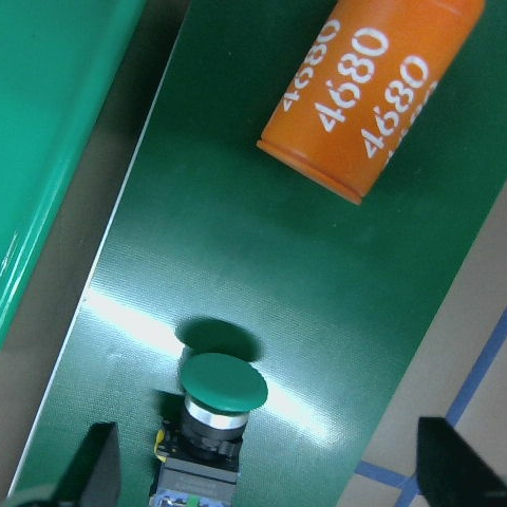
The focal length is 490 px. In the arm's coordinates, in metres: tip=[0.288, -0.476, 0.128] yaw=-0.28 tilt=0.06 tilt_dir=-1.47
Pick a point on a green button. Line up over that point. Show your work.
Green button: pixel (220, 380)
Spot straight below the gripper: (252, 363)
Gap right in the picture ≈ -0.013 m
Gap up in the picture ≈ -0.004 m
Picture right, in the arm's axes = (cos(yaw), sin(yaw)) = (cos(-0.28), sin(-0.28)) = (0.961, -0.276)
Picture up, in the arm's axes = (-sin(yaw), cos(yaw)) = (0.276, 0.961)
Move = gap right · picture right + gap up · picture up = -0.013 · (0.961, -0.276) + (-0.004) · (0.276, 0.961) = (-0.014, 0.000) m
Goal = tip + move = (0.288, -0.476) + (-0.014, 0.000) = (0.274, -0.476) m
Distance to move = √((-0.014)² + 0.000²) = 0.014 m
Lined up already (within 0.02 m)? 0.014 < 0.02, so yes
